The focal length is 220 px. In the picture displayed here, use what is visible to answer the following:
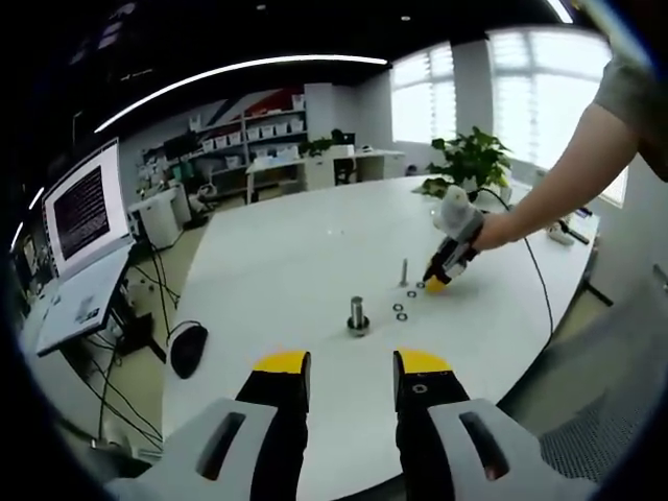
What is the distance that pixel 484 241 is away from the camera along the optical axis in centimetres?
31.1

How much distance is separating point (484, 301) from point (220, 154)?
5.608m

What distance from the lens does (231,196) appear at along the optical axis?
14.330 feet

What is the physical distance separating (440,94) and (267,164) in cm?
286.9

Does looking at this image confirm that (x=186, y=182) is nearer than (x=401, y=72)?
Yes

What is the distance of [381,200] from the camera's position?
943 millimetres

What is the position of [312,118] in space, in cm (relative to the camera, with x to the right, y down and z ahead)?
(-89.3, -335.8, 467.2)

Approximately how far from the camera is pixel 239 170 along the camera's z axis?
4439 mm

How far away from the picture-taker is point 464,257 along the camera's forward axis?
1.117 ft

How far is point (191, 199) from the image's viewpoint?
3.275m

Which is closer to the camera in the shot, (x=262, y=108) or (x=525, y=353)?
(x=525, y=353)

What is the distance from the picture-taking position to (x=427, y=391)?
0.068 m

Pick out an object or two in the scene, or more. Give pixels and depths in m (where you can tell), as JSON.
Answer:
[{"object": "thicker post", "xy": [357, 315], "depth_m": 0.325}, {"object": "potted green plant", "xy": [472, 158], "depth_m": 0.814}, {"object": "slim stud", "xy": [404, 272], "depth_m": 0.426}, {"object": "open laptop", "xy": [88, 214]}]

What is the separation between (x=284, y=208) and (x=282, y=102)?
16.647 ft

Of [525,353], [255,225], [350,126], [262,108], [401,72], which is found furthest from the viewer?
[350,126]

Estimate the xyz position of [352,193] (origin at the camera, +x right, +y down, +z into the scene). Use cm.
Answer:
(1.8, -30.3, 107.3)

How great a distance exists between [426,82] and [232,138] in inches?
168.41

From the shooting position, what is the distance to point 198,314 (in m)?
0.382
